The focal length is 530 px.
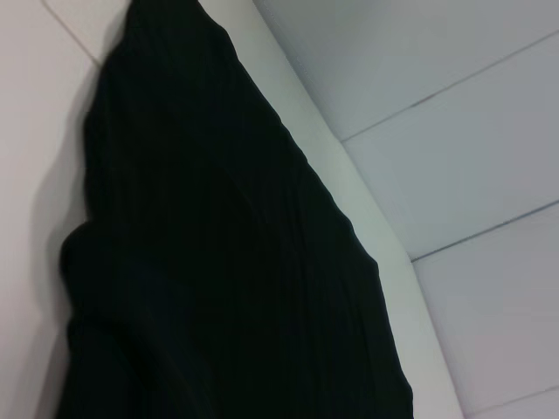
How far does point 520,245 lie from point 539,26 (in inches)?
17.05

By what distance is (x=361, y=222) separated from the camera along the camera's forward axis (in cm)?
86.1

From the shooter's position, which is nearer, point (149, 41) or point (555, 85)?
point (149, 41)

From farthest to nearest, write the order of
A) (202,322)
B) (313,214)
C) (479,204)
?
(479,204)
(313,214)
(202,322)

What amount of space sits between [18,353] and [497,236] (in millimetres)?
1103

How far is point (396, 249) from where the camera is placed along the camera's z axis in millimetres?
1086

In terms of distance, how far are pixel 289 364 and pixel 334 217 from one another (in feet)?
1.084

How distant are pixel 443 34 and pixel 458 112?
152 millimetres

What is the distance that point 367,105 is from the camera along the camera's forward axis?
967 mm

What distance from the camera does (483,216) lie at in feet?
3.685

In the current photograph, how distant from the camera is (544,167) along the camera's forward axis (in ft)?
3.443

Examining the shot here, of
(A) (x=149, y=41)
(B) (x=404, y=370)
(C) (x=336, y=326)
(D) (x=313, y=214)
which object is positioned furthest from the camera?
(B) (x=404, y=370)

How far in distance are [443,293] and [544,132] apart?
372 millimetres

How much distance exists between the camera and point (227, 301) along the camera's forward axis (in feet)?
1.050

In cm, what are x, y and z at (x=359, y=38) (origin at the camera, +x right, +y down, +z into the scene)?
(14.3, -29.1, 89.2)

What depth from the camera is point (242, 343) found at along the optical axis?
0.316 metres

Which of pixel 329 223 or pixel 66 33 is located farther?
pixel 329 223

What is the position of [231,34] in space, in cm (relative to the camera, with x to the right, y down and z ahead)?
(-4.8, -20.8, 62.3)

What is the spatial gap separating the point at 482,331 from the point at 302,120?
1.847 feet

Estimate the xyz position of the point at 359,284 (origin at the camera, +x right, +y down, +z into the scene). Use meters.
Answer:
(0.104, 0.086, 0.643)

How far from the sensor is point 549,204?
110.5 cm

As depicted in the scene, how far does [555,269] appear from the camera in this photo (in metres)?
1.023

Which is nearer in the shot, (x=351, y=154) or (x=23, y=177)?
(x=23, y=177)
